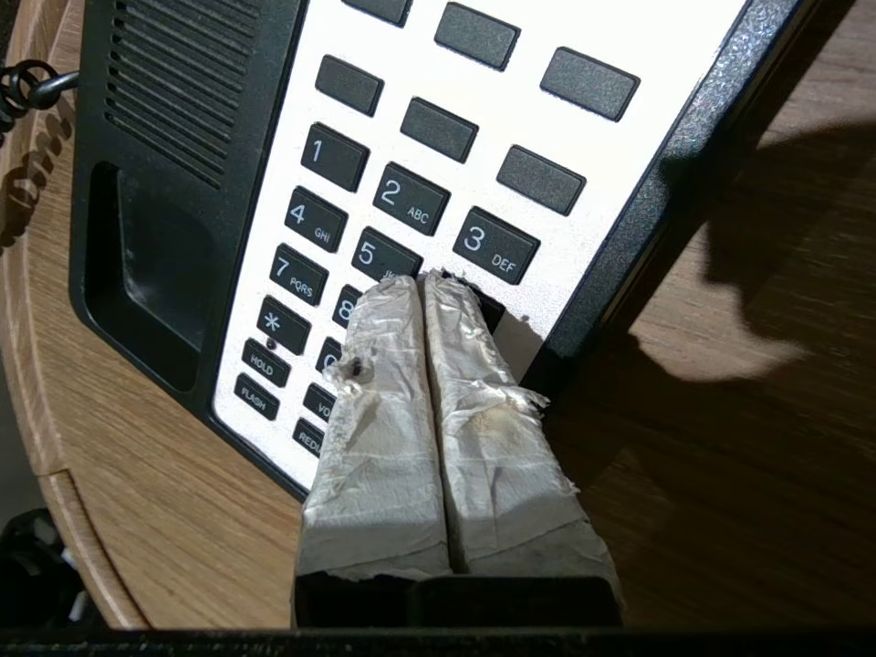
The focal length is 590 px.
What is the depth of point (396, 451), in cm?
8.2
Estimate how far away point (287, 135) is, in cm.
13.2
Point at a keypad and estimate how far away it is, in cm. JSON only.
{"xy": [412, 199], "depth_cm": 12.1}
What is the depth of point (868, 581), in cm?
13.6
